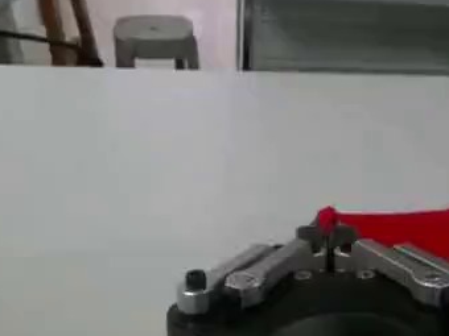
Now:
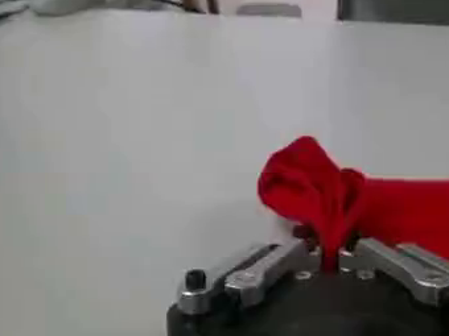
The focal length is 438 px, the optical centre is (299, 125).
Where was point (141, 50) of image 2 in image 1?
out of view
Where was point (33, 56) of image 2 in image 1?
out of view
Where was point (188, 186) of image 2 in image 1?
out of view
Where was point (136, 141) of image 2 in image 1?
out of view
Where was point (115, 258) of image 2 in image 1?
out of view
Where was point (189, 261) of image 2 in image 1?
out of view
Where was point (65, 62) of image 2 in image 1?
out of view
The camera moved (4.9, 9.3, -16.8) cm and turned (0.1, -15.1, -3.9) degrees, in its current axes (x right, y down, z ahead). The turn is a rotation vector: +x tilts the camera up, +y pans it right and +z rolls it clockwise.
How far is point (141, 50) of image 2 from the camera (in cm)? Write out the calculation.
In image 1: out of view, so can't triangulate
Depth by eye ≈ 49.2 cm
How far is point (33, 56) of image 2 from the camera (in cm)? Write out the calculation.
In image 1: out of view, so can't triangulate
Depth by eye ≈ 47.7 cm
